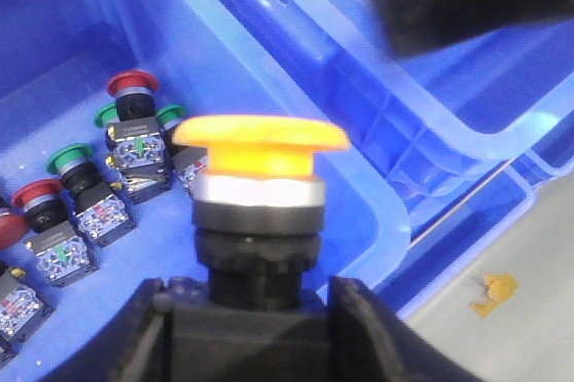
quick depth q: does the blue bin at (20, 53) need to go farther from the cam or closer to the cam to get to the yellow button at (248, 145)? Closer
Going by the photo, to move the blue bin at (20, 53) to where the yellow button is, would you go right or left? Right
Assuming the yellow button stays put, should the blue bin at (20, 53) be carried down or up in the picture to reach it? Down
